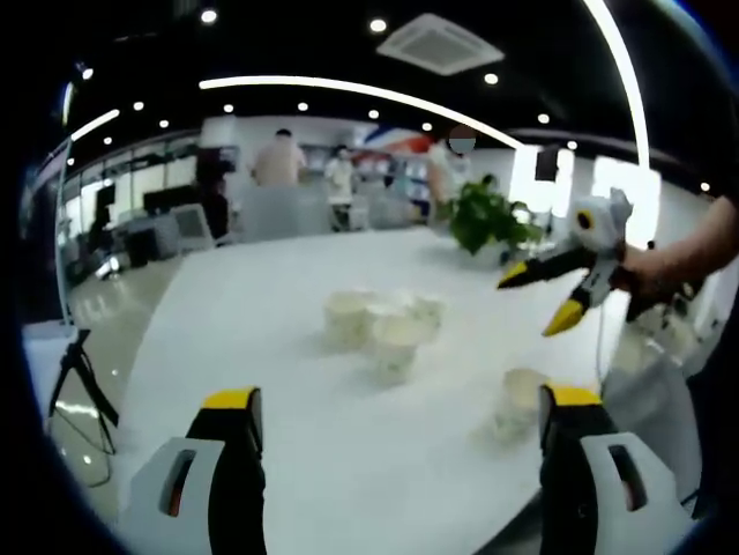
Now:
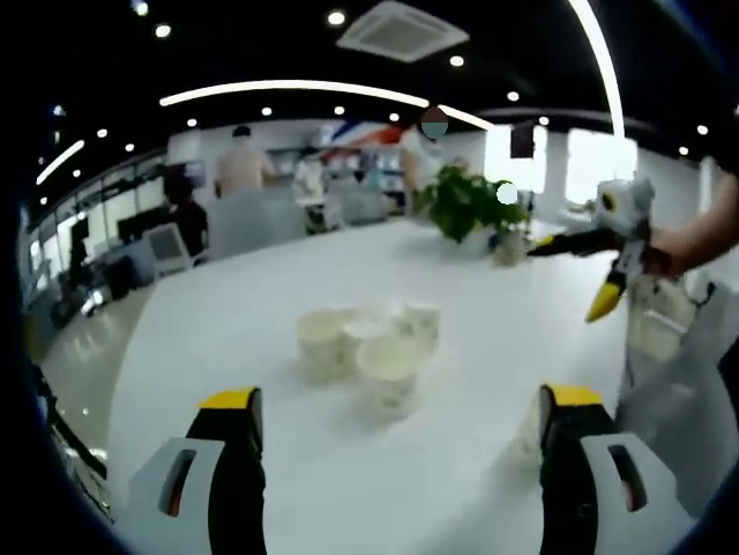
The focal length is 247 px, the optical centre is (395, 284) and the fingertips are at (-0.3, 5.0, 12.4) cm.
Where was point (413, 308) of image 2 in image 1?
[423, 299]
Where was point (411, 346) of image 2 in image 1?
[418, 327]
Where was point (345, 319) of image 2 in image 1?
[367, 300]
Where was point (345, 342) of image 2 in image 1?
[366, 316]
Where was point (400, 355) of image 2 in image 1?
[408, 331]
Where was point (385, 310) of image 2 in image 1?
[400, 299]
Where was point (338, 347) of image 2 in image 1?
[359, 319]
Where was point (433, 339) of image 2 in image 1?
[436, 328]
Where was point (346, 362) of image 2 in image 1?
[363, 332]
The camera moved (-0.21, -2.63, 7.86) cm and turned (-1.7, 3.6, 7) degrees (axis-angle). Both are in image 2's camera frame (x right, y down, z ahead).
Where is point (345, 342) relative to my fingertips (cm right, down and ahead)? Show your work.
Match in image 1: (366, 316)
Lens distortion: small
Corrected for the turn = (366, 316) rotated by (1.7, -3.6, -7) degrees = (354, 313)
Disparity in y = 313 - 342 = -29 px
Pixels from centre = 313 - 284 = 29 px
Depth = (focal length · move down - pixels from centre · move ahead) / disparity = (247 · (-2.63) - 29 · 7.86) / (-29) = (-649.61 - 227.94) / (-29) = -877.55 / (-29) = 30.3 cm
Right of the camera ≈ -6.3 cm
Down from the camera ≈ 7.4 cm
From the fingertips = (right, down, depth) - fingertips = (-6.3, 7.4, 30.3) - (-0.3, 5.0, 12.4) = (-6.0, 2.4, 17.9) cm
If I closed now, would that point be between the fingertips? no
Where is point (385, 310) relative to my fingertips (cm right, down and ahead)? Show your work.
Match in image 1: (400, 299)
Lens distortion: small
Corrected for the turn = (400, 299) rotated by (1.7, -3.6, -7) degrees = (386, 292)
Disparity in y = 292 - 310 = -18 px
Pixels from centre = 292 - 284 = 8 px
Depth = (focal length · move down - pixels from centre · move ahead) / disparity = (247 · (-2.63) - 8 · 7.86) / (-18) = (-649.61 - 62.88) / (-18) = -712.49 / (-18) = 39.6 cm
Right of the camera = (x - centre x) · depth / focal length = (385 - 395) · 39.6 / 247 = -1.6 cm
Down from the camera = (y - centre y) · depth / focal length = (310 - 284) · 39.6 / 247 = 4.2 cm
From the fingertips = (right, down, depth) - fingertips = (-1.6, 4.2, 39.6) - (-0.3, 5.0, 12.4) = (-1.3, -0.8, 27.2) cm
If I closed now, would that point be between the fingertips? no
